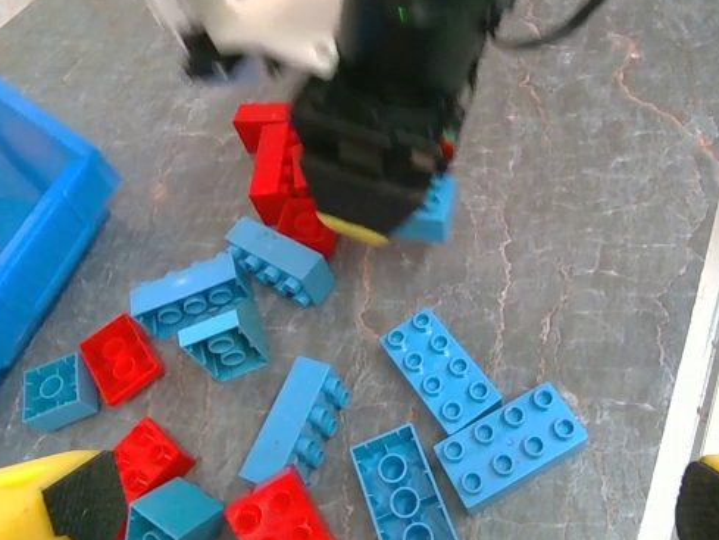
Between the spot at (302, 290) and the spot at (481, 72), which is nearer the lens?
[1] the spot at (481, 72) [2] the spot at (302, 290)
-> [2] the spot at (302, 290)
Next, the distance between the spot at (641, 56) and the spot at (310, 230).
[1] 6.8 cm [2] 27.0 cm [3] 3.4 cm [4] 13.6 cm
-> [2] 27.0 cm
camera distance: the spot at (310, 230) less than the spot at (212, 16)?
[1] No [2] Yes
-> [1] No
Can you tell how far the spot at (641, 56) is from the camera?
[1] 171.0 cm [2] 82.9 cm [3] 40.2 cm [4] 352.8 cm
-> [3] 40.2 cm
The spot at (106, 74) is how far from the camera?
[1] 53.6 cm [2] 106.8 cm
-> [1] 53.6 cm
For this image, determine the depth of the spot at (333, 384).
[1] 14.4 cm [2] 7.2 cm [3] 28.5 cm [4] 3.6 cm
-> [3] 28.5 cm
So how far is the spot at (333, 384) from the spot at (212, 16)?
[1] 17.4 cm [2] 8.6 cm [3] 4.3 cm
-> [1] 17.4 cm
